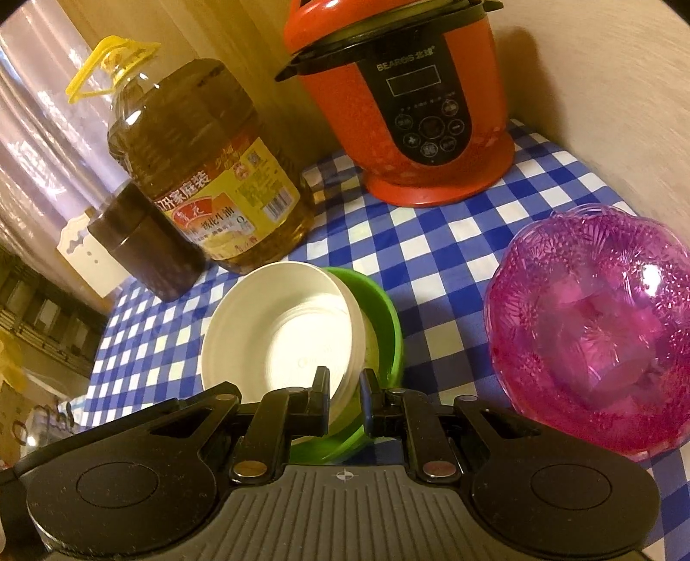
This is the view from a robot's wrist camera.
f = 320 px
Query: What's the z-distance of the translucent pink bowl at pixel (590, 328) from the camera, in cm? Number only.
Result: 18.4
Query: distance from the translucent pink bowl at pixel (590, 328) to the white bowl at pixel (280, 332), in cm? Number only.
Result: 22.3
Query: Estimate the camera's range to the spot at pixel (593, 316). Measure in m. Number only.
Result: 0.185
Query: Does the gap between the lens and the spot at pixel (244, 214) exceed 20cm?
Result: Yes.
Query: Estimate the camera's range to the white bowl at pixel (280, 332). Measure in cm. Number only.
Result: 21.2
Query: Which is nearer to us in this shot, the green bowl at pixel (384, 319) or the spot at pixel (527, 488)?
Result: spot at pixel (527, 488)
